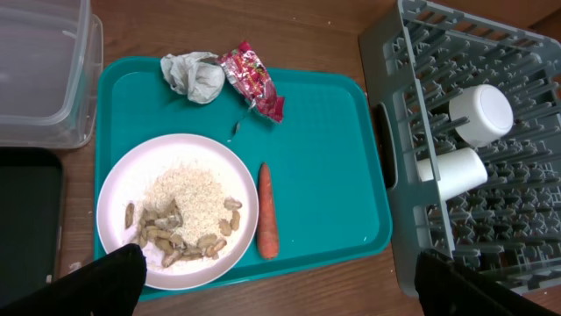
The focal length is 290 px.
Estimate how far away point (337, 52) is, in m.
0.54
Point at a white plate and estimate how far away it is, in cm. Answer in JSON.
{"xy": [145, 162], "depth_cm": 35.0}
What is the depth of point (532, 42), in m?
0.65
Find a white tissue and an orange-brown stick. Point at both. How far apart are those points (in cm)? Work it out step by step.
White tissue: pixel (194, 77), depth ≈ 35.9 cm
Orange-brown stick: pixel (267, 233), depth ≈ 37.2 cm
Gap in the image plane ≈ 21.9 cm
Depth gap = 37.2 − 35.9 = 1.3 cm
Straight-line distance = √(gap in the image plane² + depth gap²) = √(21.9² + 1.3²) = 21.9 cm
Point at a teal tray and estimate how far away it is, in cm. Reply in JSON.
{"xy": [316, 149], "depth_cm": 46.1}
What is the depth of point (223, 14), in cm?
46.7
